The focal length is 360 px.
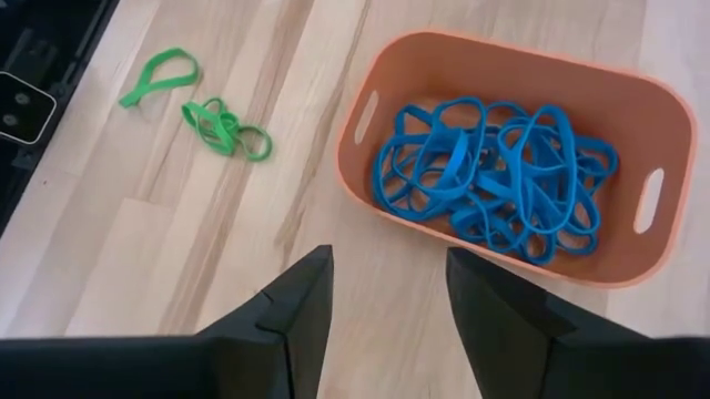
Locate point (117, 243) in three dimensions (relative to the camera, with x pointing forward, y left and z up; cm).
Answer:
(25.7, 17.2, -3.1)

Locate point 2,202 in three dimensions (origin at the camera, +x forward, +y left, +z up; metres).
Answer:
(0.283, 0.280, -0.001)

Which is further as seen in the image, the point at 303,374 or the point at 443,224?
the point at 443,224

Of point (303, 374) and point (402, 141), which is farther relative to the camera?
point (402, 141)

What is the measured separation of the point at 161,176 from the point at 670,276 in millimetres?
331

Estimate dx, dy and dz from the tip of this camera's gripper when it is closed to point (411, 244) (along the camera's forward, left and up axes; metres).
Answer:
(0.115, -0.024, -0.008)

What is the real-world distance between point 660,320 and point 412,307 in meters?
0.13

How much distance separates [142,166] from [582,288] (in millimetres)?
308

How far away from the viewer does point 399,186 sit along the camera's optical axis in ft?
0.74

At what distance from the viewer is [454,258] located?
3.86 inches

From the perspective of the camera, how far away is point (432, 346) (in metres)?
0.21

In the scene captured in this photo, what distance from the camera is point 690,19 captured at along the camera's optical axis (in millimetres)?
232

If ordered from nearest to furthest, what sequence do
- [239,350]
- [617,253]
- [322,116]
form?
1. [239,350]
2. [617,253]
3. [322,116]

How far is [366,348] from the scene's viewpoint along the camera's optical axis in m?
0.21

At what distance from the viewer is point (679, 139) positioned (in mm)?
162

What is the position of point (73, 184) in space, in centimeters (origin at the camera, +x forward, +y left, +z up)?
(27.7, 21.9, 1.3)

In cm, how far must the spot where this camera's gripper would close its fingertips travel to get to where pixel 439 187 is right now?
9.7

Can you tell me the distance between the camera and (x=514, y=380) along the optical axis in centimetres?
7.0

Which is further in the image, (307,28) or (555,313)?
(307,28)

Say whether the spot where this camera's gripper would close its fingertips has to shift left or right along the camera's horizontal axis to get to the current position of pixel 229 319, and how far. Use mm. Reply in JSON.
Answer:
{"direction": "left", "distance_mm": 33}

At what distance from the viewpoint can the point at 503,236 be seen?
19.6 cm

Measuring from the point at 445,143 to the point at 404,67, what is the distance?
5.1cm

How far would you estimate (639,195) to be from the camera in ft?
0.58

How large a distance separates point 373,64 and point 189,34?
19.3 cm

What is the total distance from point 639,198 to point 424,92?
0.427 ft

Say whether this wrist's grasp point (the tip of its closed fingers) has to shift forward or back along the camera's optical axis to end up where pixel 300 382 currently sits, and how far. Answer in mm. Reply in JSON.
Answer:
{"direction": "back", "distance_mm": 40}

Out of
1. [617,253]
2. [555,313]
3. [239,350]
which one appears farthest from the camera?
[617,253]
